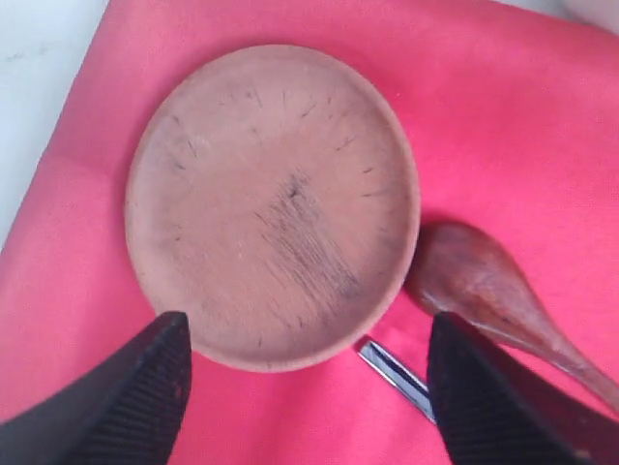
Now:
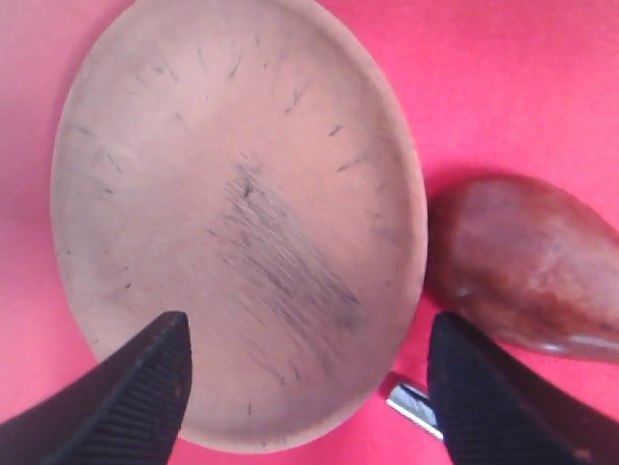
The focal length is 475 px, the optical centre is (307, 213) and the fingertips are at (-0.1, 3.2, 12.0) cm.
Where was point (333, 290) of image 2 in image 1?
[341, 272]
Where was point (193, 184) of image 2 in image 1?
[252, 179]
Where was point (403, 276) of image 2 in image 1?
[393, 270]
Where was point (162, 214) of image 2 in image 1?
[220, 193]
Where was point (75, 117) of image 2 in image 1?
[173, 108]
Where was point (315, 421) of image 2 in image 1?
[311, 354]
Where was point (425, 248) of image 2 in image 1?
[411, 255]
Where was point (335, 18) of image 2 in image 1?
[388, 104]
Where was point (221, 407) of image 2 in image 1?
[238, 337]
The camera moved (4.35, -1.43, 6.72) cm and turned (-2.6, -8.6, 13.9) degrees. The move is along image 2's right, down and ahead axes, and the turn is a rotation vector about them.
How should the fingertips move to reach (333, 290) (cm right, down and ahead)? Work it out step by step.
Match in image 1: (341, 272)
Lens distortion: small
With the camera's turn undone = (341, 272) rotated by (2.6, 8.6, -13.9) degrees = (424, 233)
Parallax in x = 424 − 333 = 91 px
Pixels from centre = 424 − 307 = 117 px
Depth = (focal length × move right − pixels from centre × move ahead) ÷ parallax = (475 × 4.35 − 117 × 6.72) ÷ 91 = (2066.25 − 786.24) ÷ 91 = 1280.01 ÷ 91 = 14.1 cm
Right of the camera = (x − centre x) × depth ÷ focal length = (333 − 307) × 14.1 ÷ 475 = 0.8 cm
Down from the camera = (y − centre y) × depth ÷ focal length = (290 − 213) × 14.1 ÷ 475 = 2.3 cm
Offset = (right, down, depth) − fingertips = (0.8, 2.3, 14.1) − (-0.1, 3.2, 12.0) = (0.9, -0.9, 2.1) cm
Between the fingers? no
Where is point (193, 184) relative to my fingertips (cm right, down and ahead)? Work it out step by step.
Match in image 1: (252, 179)
Lens distortion: small
With the camera's turn undone = (252, 179) rotated by (2.6, 8.6, -13.9) degrees = (314, 163)
Parallax in x = 314 − 193 = 121 px
Pixels from centre = 314 − 307 = 7 px
Depth = (focal length × move right − pixels from centre × move ahead) ÷ parallax = (475 × 4.35 − 7 × 6.72) ÷ 121 = (2066.25 − 47.04) ÷ 121 = 2019.21 ÷ 121 = 16.7 cm
Right of the camera = (x − centre x) × depth ÷ focal length = (193 − 307) × 16.7 ÷ 475 = -4.0 cm
Down from the camera = (y − centre y) × depth ÷ focal length = (184 − 213) × 16.7 ÷ 475 = -1.0 cm
Offset = (right, down, depth) − fingertips = (-4.0, -1.0, 16.7) − (-0.1, 3.2, 12.0) = (-3.9, -4.2, 4.7) cm
Between the fingers? no
